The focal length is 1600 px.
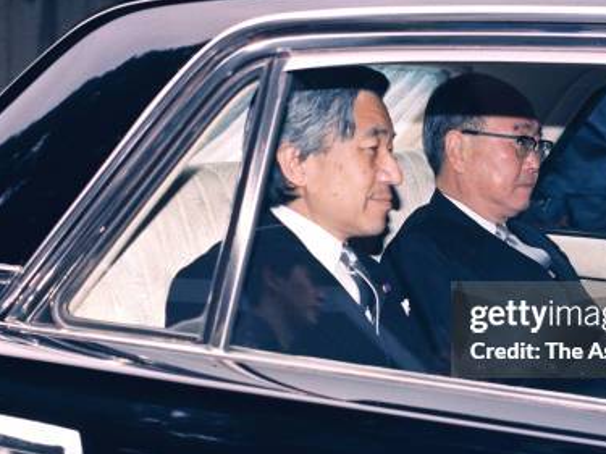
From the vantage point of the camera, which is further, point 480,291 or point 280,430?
point 480,291

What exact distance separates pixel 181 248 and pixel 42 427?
1.18ft

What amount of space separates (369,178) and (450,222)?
0.33 m

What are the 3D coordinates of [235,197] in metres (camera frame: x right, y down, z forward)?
(-0.10, -0.04, 2.42)

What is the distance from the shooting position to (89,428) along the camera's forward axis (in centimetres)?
232

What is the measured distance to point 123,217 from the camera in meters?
2.47

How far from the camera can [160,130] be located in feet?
8.10

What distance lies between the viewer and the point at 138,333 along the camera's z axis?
2443 millimetres

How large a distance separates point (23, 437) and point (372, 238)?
2.42 feet

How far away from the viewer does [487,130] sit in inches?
120

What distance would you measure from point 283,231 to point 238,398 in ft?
1.08

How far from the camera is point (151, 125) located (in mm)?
2474

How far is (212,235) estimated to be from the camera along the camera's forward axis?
8.10ft

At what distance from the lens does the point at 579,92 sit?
3836 millimetres

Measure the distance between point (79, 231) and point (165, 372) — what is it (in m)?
0.28

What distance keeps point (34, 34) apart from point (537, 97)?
1080 centimetres

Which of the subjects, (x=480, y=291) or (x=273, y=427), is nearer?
(x=273, y=427)

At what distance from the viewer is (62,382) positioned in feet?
7.84

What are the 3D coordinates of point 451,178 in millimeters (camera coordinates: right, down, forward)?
(289, -94, 3106)

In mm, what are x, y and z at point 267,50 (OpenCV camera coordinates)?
(-53, -265, 2407)
